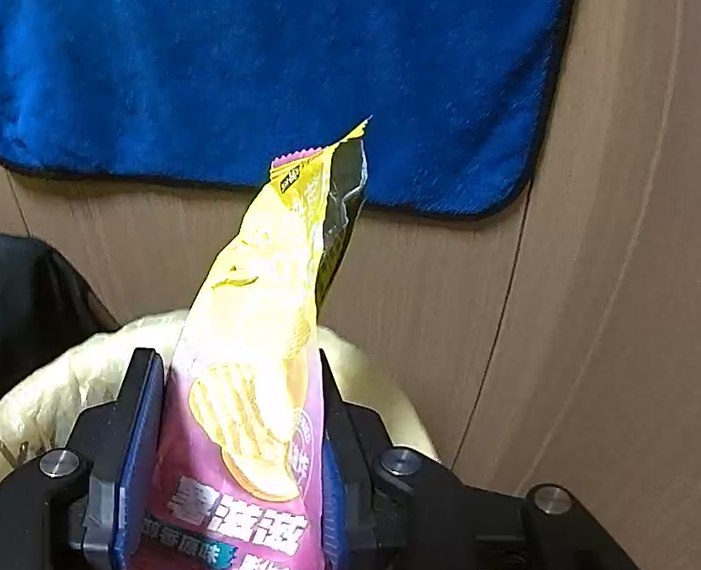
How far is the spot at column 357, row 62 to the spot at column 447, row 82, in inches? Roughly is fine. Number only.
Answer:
2
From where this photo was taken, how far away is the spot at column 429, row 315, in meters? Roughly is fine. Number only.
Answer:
0.37
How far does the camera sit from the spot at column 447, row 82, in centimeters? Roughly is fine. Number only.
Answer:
26
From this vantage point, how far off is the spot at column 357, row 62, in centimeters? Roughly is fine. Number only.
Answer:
25
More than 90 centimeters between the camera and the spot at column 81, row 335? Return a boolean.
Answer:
false
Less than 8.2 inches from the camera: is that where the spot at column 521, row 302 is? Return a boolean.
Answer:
false
